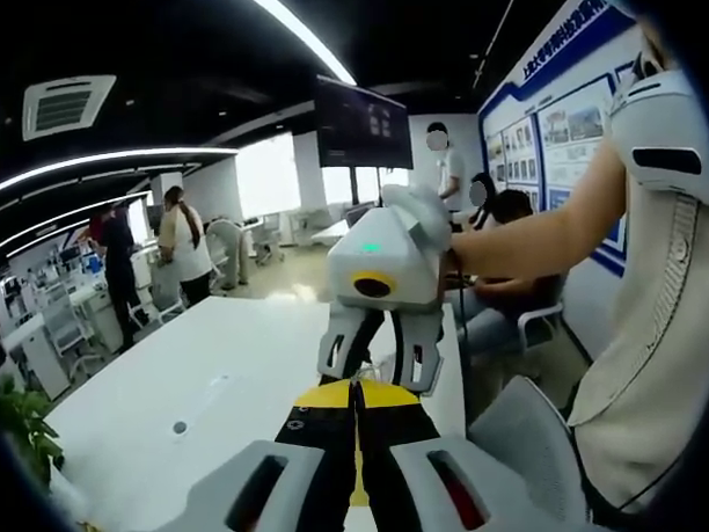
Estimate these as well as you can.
For this image, determine the depth of the grey chair at [523, 434]. Roughly is fine. 232mm
What's the distance to the surface at [440, 223] from the camera position? Roughly is fine. 148mm
Checking: how far is the long white table at [210, 370] from my camera right now? Roughly is fine. 592mm
Please tell me the depth of the surface at [445, 320] as seen from the camera. Roughly is fine. 738mm
